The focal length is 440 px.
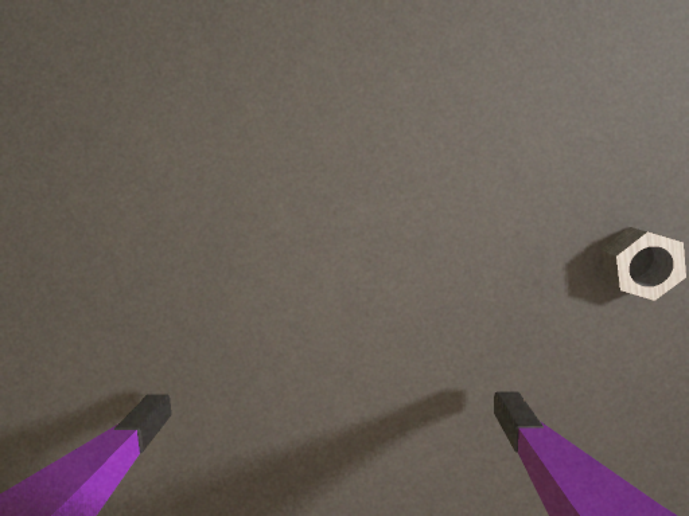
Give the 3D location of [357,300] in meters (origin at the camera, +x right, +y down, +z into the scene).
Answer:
(0.004, 0.012, 0.130)

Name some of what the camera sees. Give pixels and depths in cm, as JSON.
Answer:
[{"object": "nut", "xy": [658, 272], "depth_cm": 11.7}]

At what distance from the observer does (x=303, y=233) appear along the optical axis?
0.13 metres

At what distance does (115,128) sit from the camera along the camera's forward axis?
12.3 centimetres

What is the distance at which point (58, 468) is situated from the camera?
0.09 m

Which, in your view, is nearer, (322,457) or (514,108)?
(514,108)

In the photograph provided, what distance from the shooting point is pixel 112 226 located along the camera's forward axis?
0.13m

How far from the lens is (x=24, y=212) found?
0.13 m

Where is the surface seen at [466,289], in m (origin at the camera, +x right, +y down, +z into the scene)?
(0.035, 0.009, 0.127)

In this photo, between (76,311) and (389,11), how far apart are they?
12.5 cm

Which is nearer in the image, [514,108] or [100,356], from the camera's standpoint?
[514,108]

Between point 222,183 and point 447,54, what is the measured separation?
6.9cm

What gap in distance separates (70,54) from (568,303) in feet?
0.50

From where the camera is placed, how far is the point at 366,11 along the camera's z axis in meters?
0.11

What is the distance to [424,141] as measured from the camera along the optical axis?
11.8 cm

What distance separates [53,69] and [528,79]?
126 mm

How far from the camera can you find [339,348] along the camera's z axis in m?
0.13
